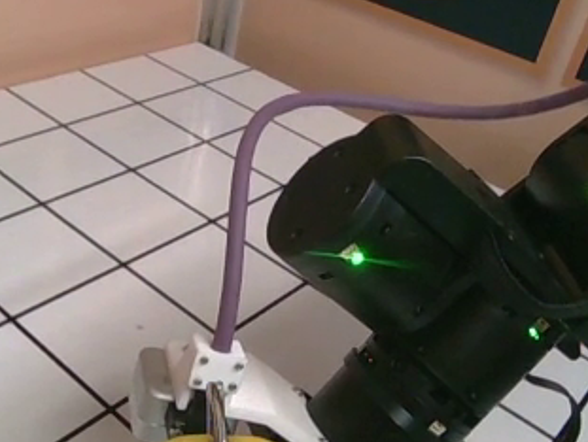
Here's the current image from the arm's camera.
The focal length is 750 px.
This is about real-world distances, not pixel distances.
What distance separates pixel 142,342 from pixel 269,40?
A straight line from pixel 142,342 to pixel 269,40 would be 59.5 cm long.
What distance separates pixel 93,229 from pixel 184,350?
A straight line from pixel 93,229 to pixel 184,350 would be 30.4 cm long.
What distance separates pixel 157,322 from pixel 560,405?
A straight line from pixel 157,322 to pixel 560,405 would be 27.7 cm long.
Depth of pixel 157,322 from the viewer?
From where the picture was taken, pixel 157,322 is about 50.8 cm away.
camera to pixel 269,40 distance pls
The z-distance from the camera to pixel 269,40 is 98.5 cm.
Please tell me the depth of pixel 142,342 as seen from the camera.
The camera sees pixel 142,342 at a depth of 48.7 cm.
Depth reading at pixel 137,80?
Along the camera's viewing axis, pixel 137,80 is 83.0 cm out.
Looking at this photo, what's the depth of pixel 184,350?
From the lens, pixel 184,350 is about 30.1 cm away.
